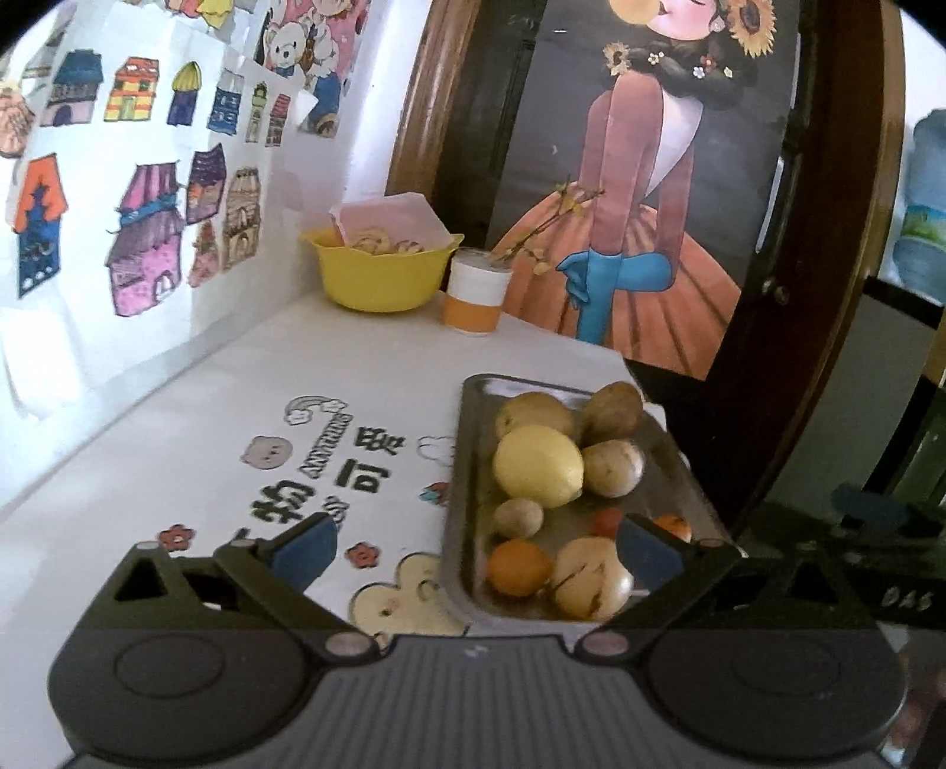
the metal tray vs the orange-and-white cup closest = The metal tray
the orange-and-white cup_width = 7.4cm
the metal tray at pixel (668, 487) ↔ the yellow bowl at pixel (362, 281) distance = 41.1cm
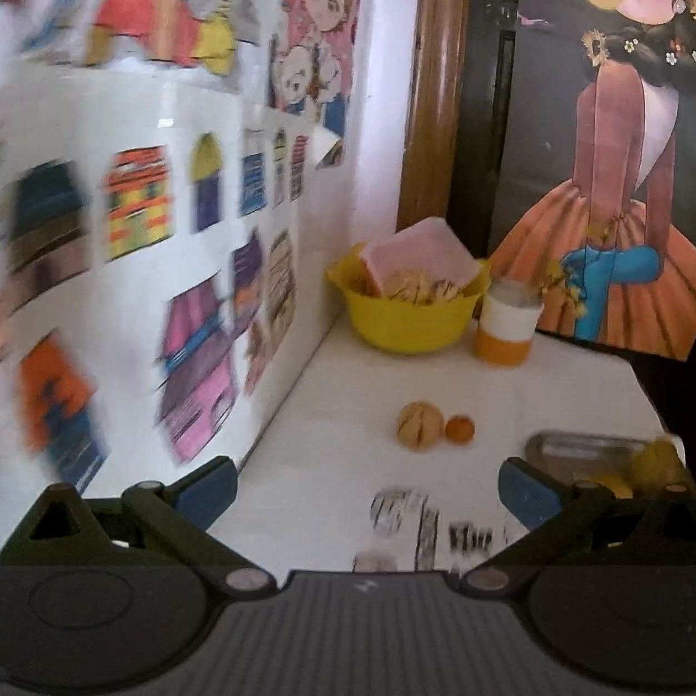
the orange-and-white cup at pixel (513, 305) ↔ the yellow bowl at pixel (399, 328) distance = 14.7cm
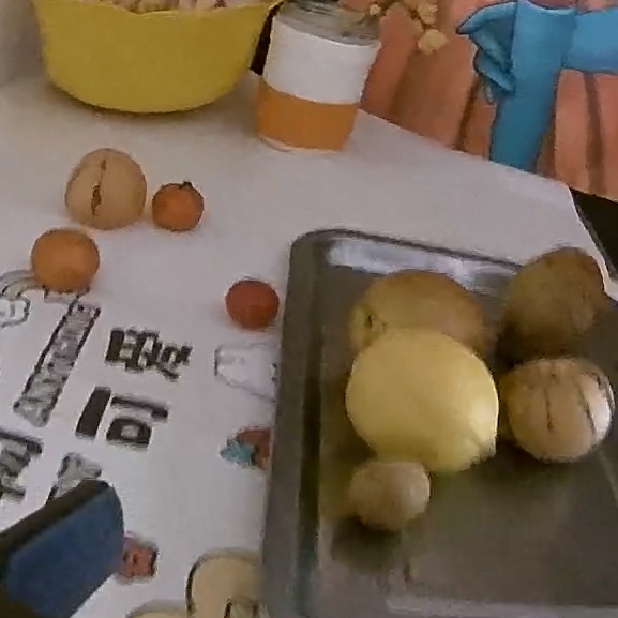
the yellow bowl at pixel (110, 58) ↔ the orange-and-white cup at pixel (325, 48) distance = 15.1cm
